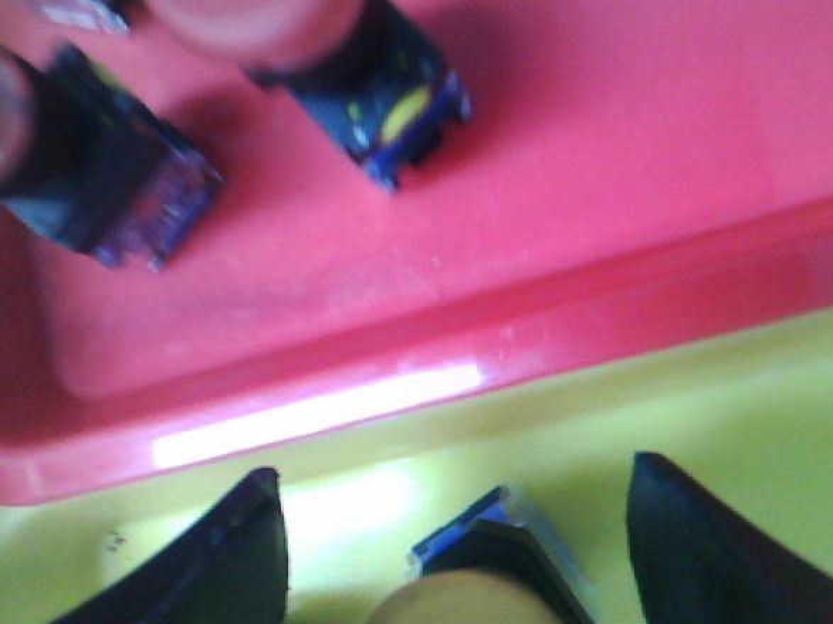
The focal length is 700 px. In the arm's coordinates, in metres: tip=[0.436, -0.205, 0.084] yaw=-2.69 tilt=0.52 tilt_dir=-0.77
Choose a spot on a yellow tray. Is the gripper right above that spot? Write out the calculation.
Yellow tray: at (786, 414)
Where the gripper would land: (513, 478)
Gap right in the picture ~ 0.065 m
Gap up in the picture ~ 0.015 m
Picture right, in the arm's axes = (cos(yaw), sin(yaw)) = (cos(-2.69), sin(-2.69)) = (-0.900, -0.436)
Picture up, in the arm's axes = (-sin(yaw), cos(yaw)) = (0.436, -0.900)
Move = gap right * picture right + gap up * picture up = 0.065 * (-0.900, -0.436) + 0.015 * (0.436, -0.900) = (-0.052, -0.042) m
New position = tip + move = (0.436, -0.205) + (-0.052, -0.042) = (0.384, -0.247) m
Length of the move = sqrt((-0.052)**2 + (-0.042)**2) = 0.067 m
Lined up (within 0.02 m)? 0.067 >= 0.02, so no
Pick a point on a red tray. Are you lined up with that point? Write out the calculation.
Red tray: at (673, 170)
Where the gripper would land: (513, 478)
Gap right in the picture ~ 0.042 m
Gap up in the picture ~ 0.074 m
Picture right, in the arm's axes = (cos(yaw), sin(yaw)) = (cos(-2.69), sin(-2.69)) = (-0.900, -0.436)
Picture up, in the arm's axes = (-sin(yaw), cos(yaw)) = (0.436, -0.900)
Move = gap right * picture right + gap up * picture up = 0.042 * (-0.900, -0.436) + 0.074 * (0.436, -0.900) = (-0.006, -0.085) m
New position = tip + move = (0.436, -0.205) + (-0.006, -0.085) = (0.430, -0.290) m
Length of the move = sqrt((-0.006)**2 + (-0.085)**2) = 0.085 m
Lined up (within 0.02 m)? 0.085 >= 0.02, so no
